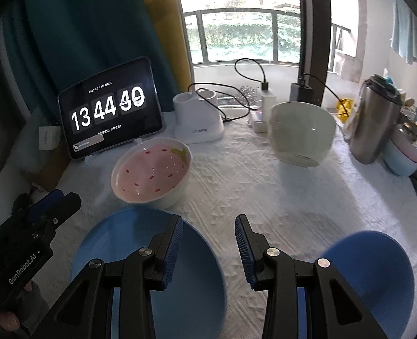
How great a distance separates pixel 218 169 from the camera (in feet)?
0.92

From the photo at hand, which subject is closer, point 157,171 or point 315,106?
point 315,106

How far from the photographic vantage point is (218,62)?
158.3cm

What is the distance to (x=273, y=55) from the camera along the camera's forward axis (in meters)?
1.48

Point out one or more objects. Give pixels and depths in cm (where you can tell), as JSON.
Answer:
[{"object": "white bowl", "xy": [301, 133], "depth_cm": 20.1}, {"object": "tablet clock", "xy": [110, 110], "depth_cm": 31.5}, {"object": "blue bowl", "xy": [379, 271]}]

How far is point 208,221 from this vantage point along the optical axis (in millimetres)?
222

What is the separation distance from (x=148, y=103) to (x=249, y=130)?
0.22 m

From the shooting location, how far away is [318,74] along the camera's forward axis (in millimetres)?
363

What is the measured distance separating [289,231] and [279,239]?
0.02m

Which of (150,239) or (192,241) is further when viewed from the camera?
(150,239)

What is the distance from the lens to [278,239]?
7.52 inches

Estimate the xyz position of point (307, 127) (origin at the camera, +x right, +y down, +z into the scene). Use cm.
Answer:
(13.0, -5.6, 19.6)

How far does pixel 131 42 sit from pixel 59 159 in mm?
312

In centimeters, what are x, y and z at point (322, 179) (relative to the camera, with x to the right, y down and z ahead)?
(18.7, 1.5, 24.0)

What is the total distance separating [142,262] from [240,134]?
30.3 cm

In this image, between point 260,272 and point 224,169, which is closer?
point 260,272

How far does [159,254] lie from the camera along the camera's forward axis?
0.07 metres

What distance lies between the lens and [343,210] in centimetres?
19.7
